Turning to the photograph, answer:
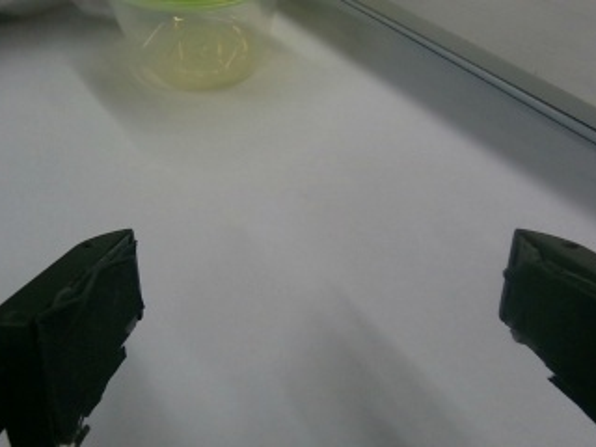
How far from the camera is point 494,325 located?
0.489 feet

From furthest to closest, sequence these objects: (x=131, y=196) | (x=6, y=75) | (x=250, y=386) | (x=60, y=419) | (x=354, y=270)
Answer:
(x=6, y=75) → (x=131, y=196) → (x=354, y=270) → (x=250, y=386) → (x=60, y=419)

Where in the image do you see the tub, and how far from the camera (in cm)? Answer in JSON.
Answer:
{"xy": [194, 43], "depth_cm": 24.8}

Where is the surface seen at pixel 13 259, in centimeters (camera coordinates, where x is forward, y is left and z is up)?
(16.8, 12.2, -1.6)

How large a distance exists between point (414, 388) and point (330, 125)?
0.129 meters

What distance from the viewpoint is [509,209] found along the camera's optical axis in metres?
0.177

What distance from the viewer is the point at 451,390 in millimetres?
137

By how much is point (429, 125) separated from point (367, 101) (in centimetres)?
3.5

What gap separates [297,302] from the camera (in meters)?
0.156

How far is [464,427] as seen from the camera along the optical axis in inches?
5.15

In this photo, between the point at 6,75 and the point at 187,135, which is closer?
the point at 187,135

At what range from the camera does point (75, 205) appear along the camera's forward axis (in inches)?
7.25

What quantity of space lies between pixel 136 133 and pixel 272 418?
0.155 m

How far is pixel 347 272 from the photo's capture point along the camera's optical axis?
0.162m

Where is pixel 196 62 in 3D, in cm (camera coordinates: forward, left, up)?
(24.0, 6.1, 9.7)

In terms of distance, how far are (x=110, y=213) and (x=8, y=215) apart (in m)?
0.049

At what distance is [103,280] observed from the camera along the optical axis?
0.244ft

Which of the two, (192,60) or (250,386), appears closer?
(250,386)
